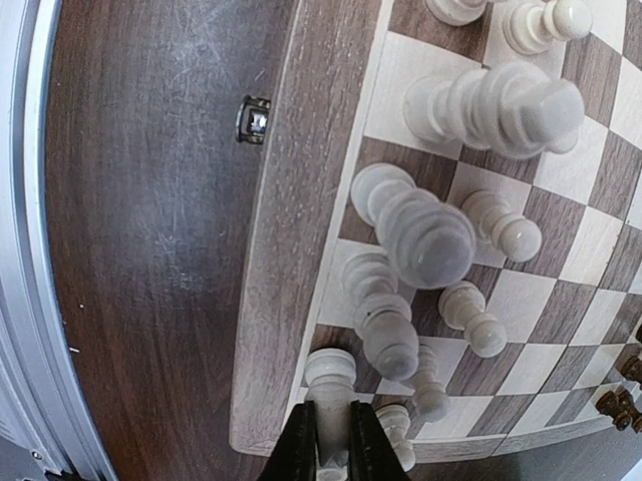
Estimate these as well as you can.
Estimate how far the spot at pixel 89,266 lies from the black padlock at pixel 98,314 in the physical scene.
Not in this picture
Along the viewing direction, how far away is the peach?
Not visible
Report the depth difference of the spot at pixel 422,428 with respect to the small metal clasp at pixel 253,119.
1.8 inches
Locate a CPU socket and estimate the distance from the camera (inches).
Not in the image
